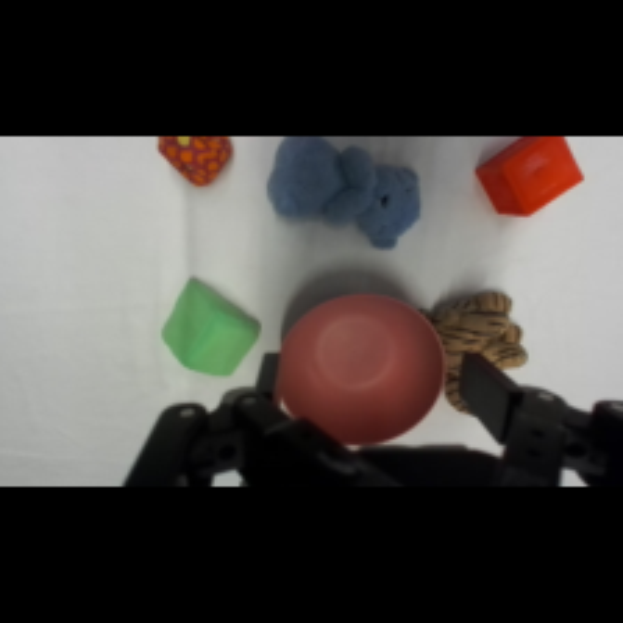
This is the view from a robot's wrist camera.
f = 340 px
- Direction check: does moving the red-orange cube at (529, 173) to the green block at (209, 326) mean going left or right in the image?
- Left
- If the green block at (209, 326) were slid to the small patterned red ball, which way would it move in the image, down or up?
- Up
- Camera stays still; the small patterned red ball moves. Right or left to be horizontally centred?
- Right
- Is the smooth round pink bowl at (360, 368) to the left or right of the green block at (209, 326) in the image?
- Right
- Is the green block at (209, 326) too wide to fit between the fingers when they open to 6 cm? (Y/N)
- Y
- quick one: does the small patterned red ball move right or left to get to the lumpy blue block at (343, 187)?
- Right
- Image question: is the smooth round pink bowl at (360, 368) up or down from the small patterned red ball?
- Down
